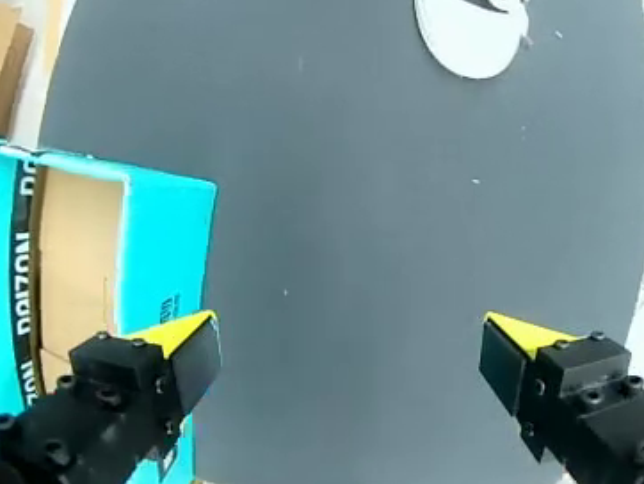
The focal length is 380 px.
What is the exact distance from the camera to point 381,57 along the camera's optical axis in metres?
0.298

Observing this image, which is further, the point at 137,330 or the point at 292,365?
the point at 292,365

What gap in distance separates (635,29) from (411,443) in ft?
1.761

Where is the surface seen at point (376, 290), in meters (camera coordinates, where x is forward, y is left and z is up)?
(0.327, -0.047, -0.044)

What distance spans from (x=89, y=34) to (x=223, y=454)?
19.10 inches

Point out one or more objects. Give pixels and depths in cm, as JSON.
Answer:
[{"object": "teal shoebox", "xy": [73, 305], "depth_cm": 34.9}]

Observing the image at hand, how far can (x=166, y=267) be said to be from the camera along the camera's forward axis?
25.0 cm

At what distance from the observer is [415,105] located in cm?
30.3

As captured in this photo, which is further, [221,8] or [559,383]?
[221,8]

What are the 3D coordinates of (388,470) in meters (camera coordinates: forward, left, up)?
(0.356, -0.066, -0.256)

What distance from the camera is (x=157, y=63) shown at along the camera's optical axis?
0.312 m

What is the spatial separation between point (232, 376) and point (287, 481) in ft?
0.489

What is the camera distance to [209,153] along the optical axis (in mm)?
321

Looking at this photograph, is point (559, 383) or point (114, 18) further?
point (114, 18)

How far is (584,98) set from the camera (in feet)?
0.948

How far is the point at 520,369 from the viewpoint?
0.083 metres

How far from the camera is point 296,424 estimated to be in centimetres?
35.3

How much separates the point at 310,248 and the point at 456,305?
142mm
